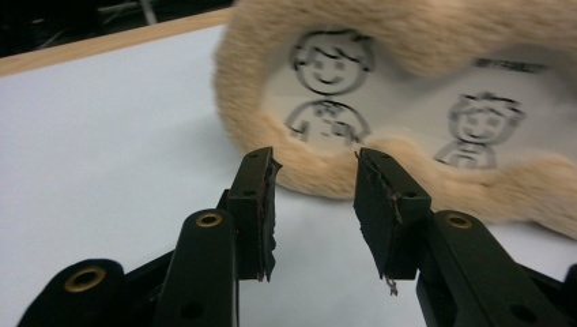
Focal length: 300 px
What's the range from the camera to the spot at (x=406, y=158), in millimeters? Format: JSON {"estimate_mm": 173}
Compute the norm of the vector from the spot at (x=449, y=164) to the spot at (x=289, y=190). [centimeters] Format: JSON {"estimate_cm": 10.1}
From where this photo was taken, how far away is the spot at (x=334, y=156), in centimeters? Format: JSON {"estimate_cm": 18.3}
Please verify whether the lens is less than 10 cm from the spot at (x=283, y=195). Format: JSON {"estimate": false}
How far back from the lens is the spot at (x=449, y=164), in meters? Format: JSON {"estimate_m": 0.179}
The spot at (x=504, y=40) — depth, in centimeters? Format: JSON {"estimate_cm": 13.8}
